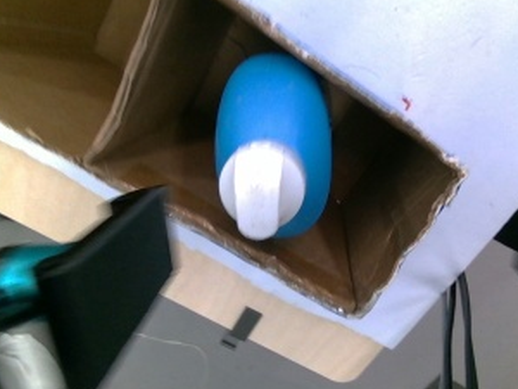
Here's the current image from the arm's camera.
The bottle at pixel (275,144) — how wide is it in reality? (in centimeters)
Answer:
5.0 centimeters
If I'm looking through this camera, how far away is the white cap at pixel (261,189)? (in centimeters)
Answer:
13.3 centimeters
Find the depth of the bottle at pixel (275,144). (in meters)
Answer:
0.144 meters
